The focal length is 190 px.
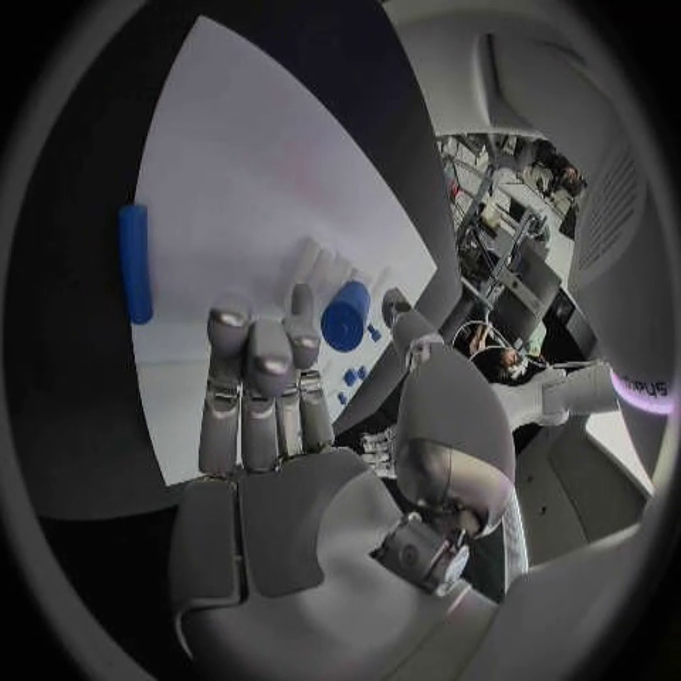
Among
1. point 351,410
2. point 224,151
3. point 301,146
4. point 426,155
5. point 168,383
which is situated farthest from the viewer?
point 351,410

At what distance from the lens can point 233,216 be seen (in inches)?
3.70

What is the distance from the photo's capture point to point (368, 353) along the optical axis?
1.086 feet

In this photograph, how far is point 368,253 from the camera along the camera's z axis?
0.184 meters

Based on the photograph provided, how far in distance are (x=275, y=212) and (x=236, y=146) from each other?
42 millimetres

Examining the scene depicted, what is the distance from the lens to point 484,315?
101.9cm

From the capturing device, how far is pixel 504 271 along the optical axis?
2.897 feet

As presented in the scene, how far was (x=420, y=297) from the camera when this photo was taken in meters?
0.349

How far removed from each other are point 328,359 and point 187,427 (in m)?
0.186

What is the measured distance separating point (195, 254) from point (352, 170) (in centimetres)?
11.7

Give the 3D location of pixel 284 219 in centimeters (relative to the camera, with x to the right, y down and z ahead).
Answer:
(-3.4, -6.5, 11.5)

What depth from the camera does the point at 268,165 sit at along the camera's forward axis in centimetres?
8.9

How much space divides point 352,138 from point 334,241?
6.8 centimetres

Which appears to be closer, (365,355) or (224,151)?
(224,151)

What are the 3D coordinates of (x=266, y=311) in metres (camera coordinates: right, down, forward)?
(-0.057, -0.019, 0.150)

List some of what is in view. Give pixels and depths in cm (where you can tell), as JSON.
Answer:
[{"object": "small blue cylinder", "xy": [344, 314], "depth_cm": 13.7}, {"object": "white curved housing", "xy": [624, 383]}]

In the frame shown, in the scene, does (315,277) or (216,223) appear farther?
(315,277)

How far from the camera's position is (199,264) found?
96mm
